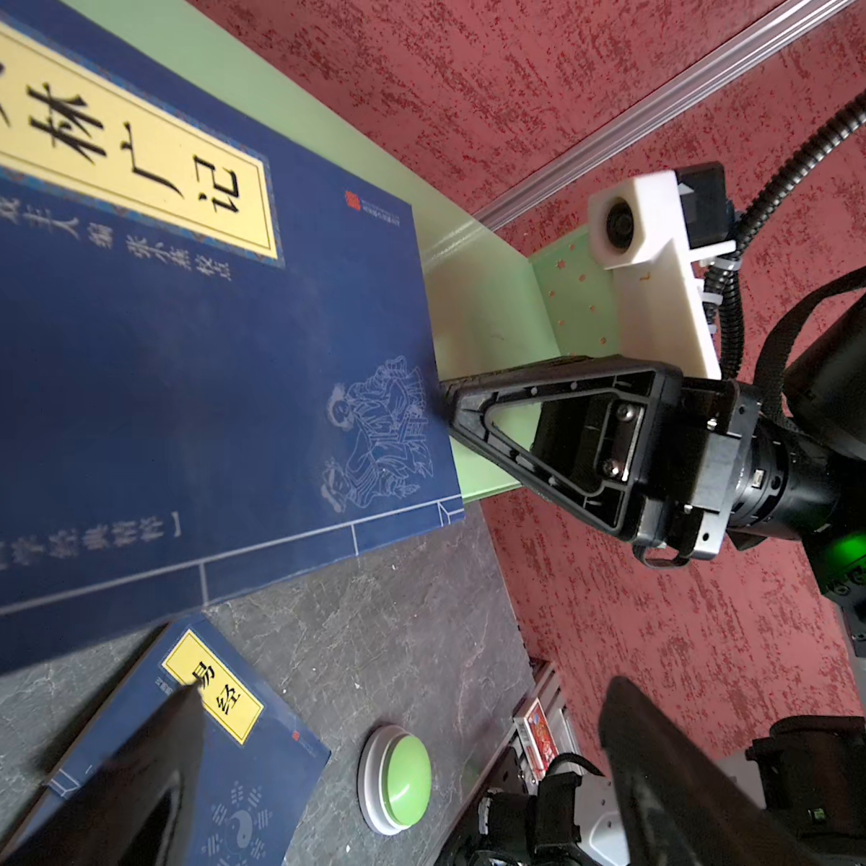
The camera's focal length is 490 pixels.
You point straight at the blue book @ x=79, y=377 after moving 6.5 centimeters left and 5.3 centimeters up.
The approach-axis offset between the TCP and the blue book @ x=79, y=377 is 2.9 centimeters.
